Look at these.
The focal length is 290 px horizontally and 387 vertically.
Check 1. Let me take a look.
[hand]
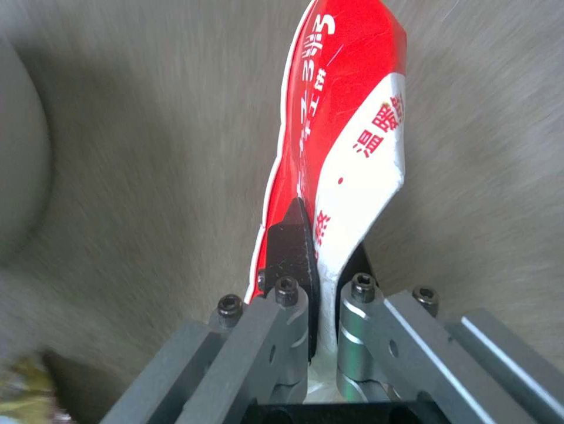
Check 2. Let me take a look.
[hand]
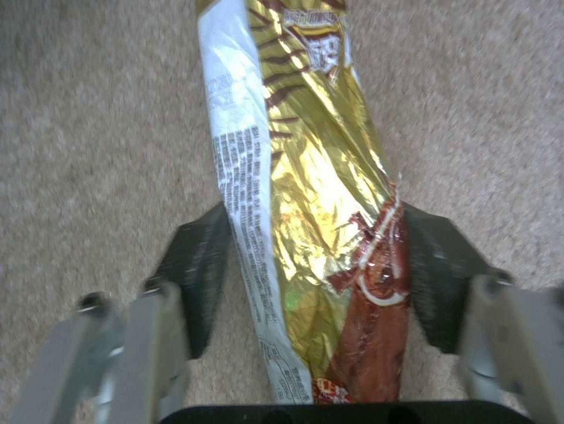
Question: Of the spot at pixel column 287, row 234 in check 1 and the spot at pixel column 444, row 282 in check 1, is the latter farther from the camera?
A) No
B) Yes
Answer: B)

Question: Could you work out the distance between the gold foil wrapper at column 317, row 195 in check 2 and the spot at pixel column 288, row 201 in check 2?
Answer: 1.0 centimeters

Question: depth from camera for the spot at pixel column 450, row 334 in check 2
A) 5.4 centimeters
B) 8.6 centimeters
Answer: B)

